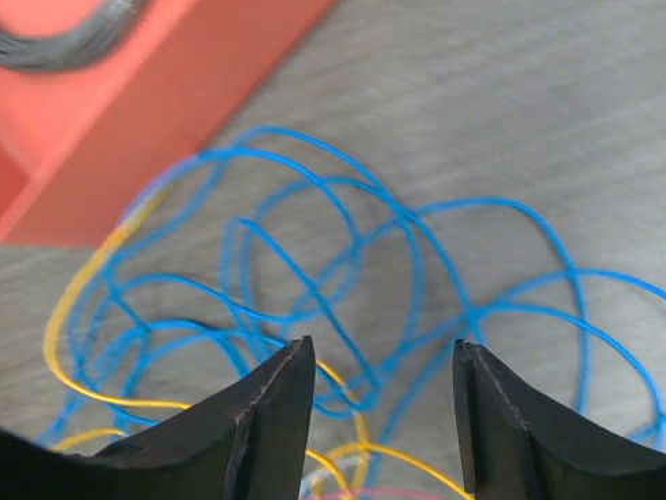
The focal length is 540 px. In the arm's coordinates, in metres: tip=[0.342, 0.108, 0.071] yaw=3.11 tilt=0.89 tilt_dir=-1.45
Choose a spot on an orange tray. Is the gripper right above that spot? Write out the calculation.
Orange tray: at (18, 155)
Where the gripper would land: (414, 342)
Offset right in the image ≈ -0.167 m
Offset up in the image ≈ 0.076 m
Image right, in the arm's axes = (cos(yaw), sin(yaw)) = (cos(3.11), sin(3.11)) = (-1.000, 0.032)
Image up, in the arm's axes = (-sin(yaw), cos(yaw)) = (-0.032, -1.000)
Move = offset right × image right + offset up × image up = -0.167 × (-1.000, 0.032) + 0.076 × (-0.032, -1.000) = (0.165, -0.081) m
Goal = tip + move = (0.342, 0.108) + (0.165, -0.081) = (0.507, 0.027) m
Length of the move = √(0.165² + (-0.081)²) = 0.184 m
Lined up (within 0.02 m)? 0.184 ≥ 0.02, so no
